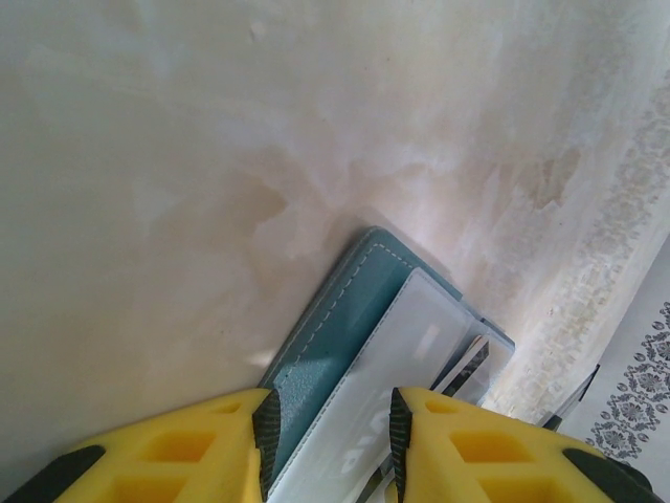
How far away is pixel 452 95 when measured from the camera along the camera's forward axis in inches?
3.81

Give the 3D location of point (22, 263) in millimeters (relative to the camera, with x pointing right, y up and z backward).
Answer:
(-38, -1, -50)

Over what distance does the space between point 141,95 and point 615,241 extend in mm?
367

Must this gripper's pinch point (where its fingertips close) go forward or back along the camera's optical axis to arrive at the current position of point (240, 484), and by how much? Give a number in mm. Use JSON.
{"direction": "back", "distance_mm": 25}

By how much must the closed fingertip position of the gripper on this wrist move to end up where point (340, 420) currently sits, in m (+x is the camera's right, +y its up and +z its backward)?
(0.003, -0.011, -0.018)

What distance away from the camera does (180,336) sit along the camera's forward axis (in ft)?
0.234

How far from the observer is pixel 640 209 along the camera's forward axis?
33.7 cm

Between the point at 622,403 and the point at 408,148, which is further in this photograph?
the point at 622,403

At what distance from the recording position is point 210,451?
0.205 ft

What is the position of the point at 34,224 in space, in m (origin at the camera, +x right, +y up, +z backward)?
(-0.036, 0.004, -0.049)

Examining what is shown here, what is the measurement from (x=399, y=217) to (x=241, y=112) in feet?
0.170

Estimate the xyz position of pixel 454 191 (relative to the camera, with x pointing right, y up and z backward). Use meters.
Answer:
(0.036, 0.018, -0.116)

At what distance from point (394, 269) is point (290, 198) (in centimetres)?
3.8

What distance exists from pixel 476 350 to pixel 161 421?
0.118 metres

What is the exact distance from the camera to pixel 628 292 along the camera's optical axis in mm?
542

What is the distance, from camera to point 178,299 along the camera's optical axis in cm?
6.8

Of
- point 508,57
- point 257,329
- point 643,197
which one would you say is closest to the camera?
point 257,329

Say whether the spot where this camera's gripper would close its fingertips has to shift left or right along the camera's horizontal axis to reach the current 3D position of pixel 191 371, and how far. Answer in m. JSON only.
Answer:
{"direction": "left", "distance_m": 0.026}

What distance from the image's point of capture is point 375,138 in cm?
8.4

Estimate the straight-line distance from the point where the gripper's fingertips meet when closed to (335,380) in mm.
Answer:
10

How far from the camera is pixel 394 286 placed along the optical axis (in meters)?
0.105

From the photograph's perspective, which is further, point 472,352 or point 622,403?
point 622,403

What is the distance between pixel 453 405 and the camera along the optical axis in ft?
0.260

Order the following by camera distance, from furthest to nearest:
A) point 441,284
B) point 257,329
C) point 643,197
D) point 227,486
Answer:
point 643,197, point 441,284, point 257,329, point 227,486

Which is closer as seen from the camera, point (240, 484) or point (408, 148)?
point (240, 484)

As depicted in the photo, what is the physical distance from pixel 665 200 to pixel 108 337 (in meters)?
0.527
